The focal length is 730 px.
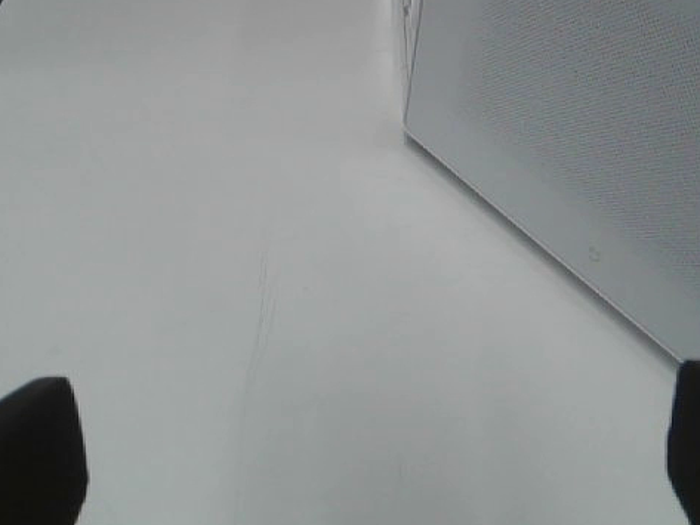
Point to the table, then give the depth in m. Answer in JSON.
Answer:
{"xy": [212, 216], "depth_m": 0.477}

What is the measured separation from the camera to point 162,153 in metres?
0.517

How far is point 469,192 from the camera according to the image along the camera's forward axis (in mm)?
497

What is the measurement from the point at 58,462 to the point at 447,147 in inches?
16.34

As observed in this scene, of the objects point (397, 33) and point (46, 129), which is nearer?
point (46, 129)

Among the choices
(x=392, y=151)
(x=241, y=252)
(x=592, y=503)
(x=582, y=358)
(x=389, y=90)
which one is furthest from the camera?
(x=389, y=90)

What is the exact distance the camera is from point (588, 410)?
0.390 m

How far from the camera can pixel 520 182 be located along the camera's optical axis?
45.3cm

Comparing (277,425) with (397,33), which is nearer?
(277,425)

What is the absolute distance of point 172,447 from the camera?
0.372m

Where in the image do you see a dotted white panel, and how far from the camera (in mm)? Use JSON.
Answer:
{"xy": [654, 113], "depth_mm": 347}

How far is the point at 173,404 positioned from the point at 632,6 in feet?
0.982

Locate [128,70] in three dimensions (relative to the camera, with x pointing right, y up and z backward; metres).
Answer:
(-0.173, 0.151, -0.579)

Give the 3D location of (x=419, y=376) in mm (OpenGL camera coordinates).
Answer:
(38, -63, -402)

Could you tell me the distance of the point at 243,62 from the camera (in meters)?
0.588

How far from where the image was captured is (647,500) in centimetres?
35.9

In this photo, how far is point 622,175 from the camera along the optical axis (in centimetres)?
38.0

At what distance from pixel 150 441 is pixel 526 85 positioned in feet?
0.915

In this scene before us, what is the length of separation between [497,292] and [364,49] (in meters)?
0.266
